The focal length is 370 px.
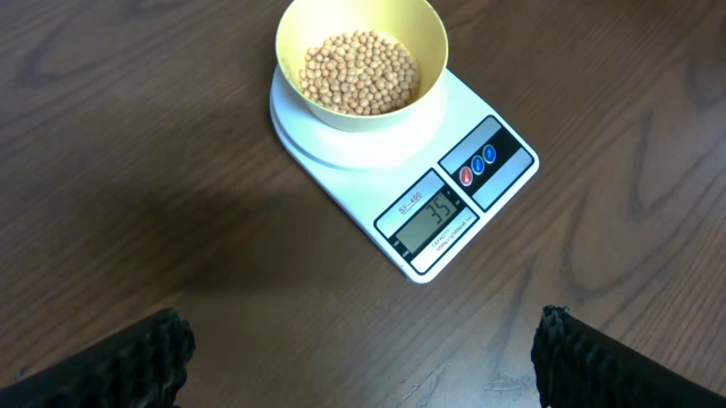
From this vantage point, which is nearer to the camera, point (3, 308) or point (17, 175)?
point (3, 308)

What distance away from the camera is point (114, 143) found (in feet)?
1.022

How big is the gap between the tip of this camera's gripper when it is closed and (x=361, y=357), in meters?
0.190

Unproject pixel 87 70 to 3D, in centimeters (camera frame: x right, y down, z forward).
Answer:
(-25.3, -12.2, 33.2)

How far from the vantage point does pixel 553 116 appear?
0.339 m

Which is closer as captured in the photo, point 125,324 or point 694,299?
point 125,324

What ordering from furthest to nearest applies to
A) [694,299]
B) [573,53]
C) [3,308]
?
[573,53] > [694,299] > [3,308]

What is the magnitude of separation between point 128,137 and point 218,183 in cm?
9.1

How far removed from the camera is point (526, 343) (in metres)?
0.276

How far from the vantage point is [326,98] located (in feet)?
0.921

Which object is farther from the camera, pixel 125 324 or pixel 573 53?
pixel 573 53

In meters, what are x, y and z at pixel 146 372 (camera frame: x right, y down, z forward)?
(-0.047, 0.036, 0.078)

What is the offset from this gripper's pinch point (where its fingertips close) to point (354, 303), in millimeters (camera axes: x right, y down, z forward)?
(-7, 42, 185)

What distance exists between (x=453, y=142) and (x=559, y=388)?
0.237 metres

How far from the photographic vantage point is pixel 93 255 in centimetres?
28.2

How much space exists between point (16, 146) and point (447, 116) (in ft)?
1.191

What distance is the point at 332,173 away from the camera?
11.21 inches

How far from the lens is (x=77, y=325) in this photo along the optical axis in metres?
0.266

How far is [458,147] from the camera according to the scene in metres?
0.301

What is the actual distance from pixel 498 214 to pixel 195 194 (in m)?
0.250

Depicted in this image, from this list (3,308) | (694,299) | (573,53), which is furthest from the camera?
(573,53)

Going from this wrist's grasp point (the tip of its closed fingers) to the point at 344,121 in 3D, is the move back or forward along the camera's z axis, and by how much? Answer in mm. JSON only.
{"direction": "forward", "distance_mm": 155}

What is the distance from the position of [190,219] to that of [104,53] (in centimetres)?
18.8

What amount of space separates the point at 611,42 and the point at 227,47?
15.00 inches

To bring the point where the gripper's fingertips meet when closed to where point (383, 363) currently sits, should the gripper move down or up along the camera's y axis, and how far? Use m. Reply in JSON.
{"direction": "down", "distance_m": 0.082}

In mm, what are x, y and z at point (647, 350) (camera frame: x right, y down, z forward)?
(216, 113, 279)

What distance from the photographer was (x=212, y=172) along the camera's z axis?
307 mm
